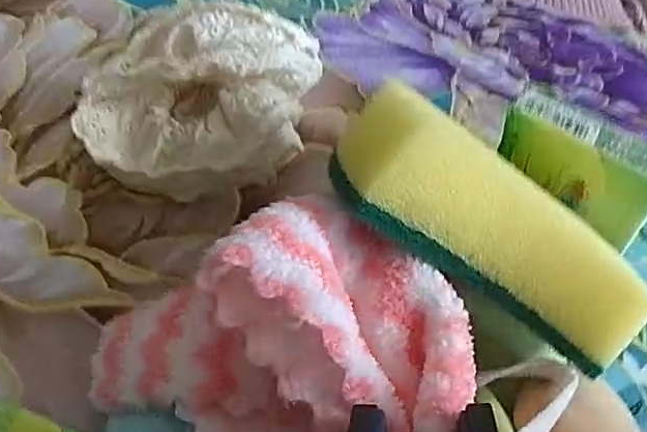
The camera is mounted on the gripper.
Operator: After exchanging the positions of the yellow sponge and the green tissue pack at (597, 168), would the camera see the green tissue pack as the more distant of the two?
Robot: no
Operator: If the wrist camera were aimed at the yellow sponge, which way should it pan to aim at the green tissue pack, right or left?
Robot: right
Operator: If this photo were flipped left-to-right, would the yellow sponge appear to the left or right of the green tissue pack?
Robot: right
